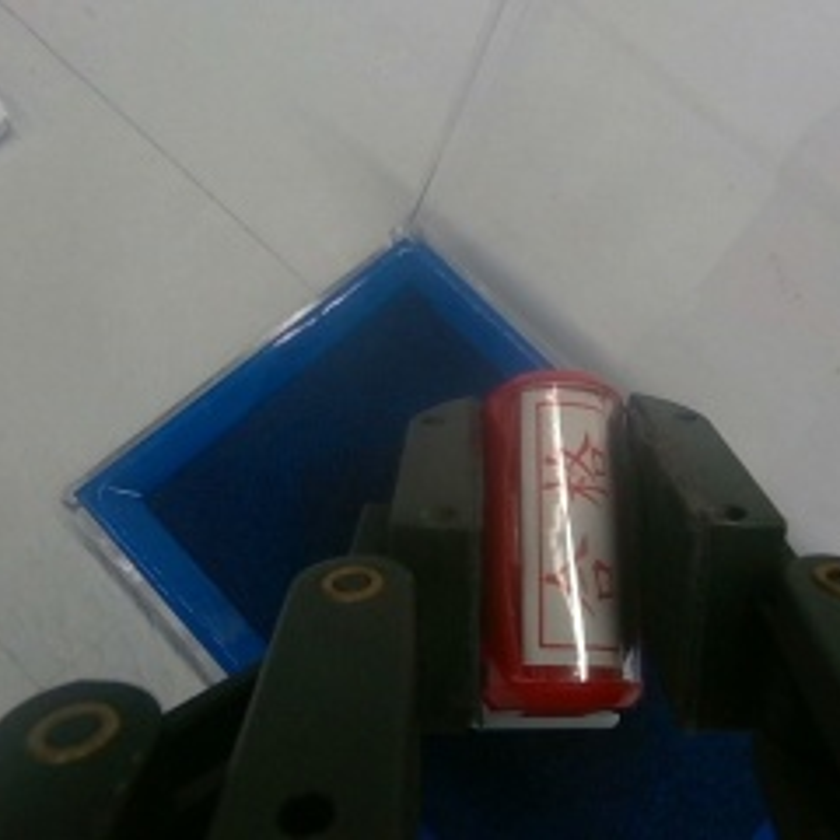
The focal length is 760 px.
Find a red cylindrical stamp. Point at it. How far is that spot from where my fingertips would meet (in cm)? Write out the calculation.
Where the fingertips would meet: pixel (545, 463), depth: about 11.2 cm
Red cylindrical stamp: pixel (561, 659), depth: about 8.2 cm
Forward = object depth - fingertip depth = 8.2 - 11.2 = -3.0 cm
Right of the fingertips: about -0.1 cm
Down from the fingertips: about 2.0 cm
Total distance = sqrt(forward^2 + right^2 + down^2) = sqrt((-3.0)^2 + (-0.1)^2 + 2.0^2) = 3.6 cm
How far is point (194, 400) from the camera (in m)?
0.142
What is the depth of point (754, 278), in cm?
18.6
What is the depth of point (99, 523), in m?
0.134
